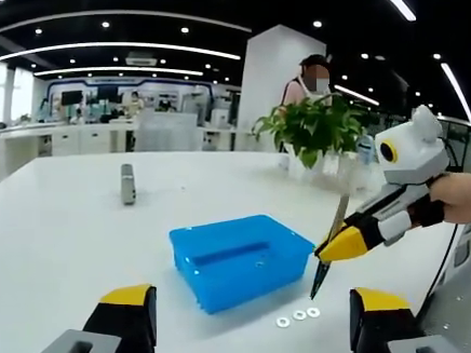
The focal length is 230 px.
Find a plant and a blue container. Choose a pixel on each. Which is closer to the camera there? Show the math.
Plant: pixel (315, 127), depth ≈ 71.2 cm
Blue container: pixel (232, 262), depth ≈ 31.8 cm
Comparison: 31.8 < 71.2
Closer: blue container
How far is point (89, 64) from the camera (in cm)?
387.6
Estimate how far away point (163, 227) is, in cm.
39.8
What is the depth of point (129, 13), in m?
2.608
